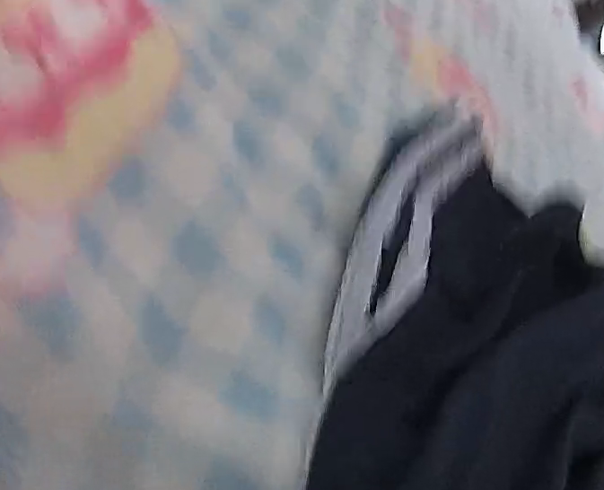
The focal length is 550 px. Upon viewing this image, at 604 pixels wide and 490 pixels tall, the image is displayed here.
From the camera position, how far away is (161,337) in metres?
0.126

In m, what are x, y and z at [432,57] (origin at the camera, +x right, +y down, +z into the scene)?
(0.091, -0.143, 0.388)

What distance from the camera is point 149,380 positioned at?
11.8 cm

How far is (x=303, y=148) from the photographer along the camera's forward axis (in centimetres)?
20.8

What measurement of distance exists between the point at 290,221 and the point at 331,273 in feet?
0.074

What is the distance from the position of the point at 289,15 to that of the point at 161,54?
0.102 metres

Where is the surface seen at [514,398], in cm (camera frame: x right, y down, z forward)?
(8.6, 5.9, 20.3)

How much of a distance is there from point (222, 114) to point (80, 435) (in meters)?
0.115

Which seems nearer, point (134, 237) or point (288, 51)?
point (134, 237)

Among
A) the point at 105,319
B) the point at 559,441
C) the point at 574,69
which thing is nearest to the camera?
the point at 105,319

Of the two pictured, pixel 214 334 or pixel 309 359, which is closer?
pixel 214 334

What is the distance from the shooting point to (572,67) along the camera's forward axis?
88.7cm

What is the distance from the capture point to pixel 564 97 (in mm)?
705

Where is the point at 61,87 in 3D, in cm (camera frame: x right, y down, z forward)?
(-6.1, -4.3, 12.9)

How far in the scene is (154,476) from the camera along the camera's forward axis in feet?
0.355

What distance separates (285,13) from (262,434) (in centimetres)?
19.6

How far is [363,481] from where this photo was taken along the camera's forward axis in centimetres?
14.6

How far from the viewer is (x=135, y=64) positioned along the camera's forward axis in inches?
6.17

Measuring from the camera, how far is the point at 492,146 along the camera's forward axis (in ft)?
1.251

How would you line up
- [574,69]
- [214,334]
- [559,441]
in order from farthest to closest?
[574,69], [559,441], [214,334]

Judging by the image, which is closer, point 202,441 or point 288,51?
point 202,441

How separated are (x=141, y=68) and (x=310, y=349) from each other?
100 mm

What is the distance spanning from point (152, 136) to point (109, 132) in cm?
1.5
